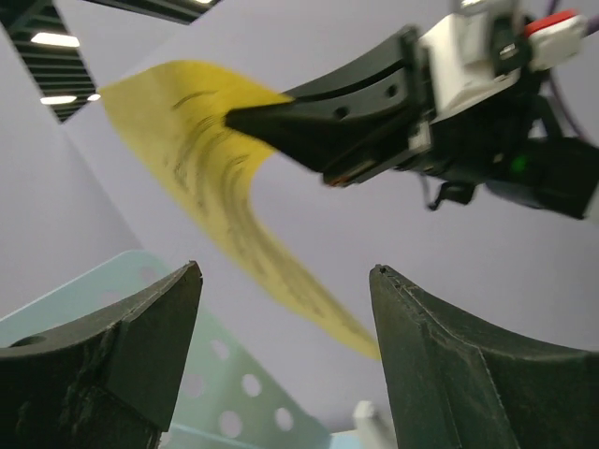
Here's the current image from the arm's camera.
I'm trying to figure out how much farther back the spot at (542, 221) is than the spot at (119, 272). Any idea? 345 mm
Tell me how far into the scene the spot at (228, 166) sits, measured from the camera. 288 mm
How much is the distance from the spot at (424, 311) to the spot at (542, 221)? 673 mm
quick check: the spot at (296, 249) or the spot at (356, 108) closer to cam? The spot at (356, 108)
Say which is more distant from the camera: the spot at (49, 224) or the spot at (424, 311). The spot at (49, 224)
